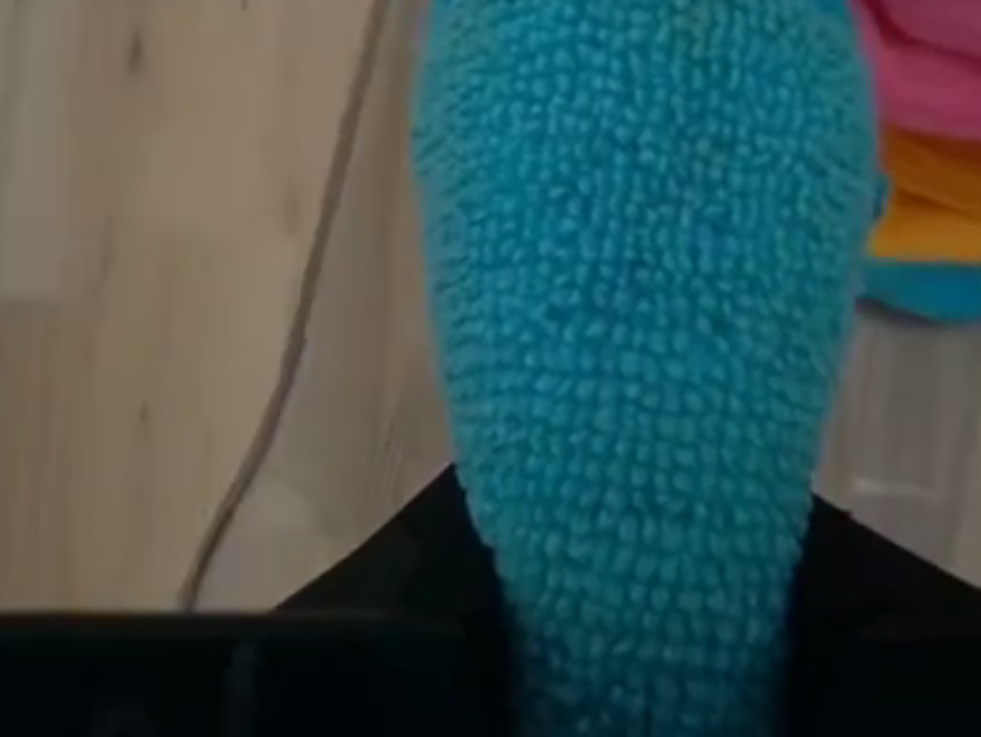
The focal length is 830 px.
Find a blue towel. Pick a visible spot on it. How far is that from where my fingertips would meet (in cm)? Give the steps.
Where the fingertips would meet: at (609, 461), depth ≈ 11.0 cm
Blue towel: at (643, 127), depth ≈ 6.7 cm
Forward = object depth - fingertip depth = 6.7 - 11.0 = -4.3 cm
Right of the fingertips ≈ -0.1 cm
Down from the fingertips ≈ -3.4 cm
Distance = √(forward² + right² + down²) = √((-4.3)² + (-0.1)² + (-3.4)²) = 5.5 cm
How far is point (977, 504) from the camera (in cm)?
20.7
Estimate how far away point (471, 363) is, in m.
0.070
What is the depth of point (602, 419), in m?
0.065
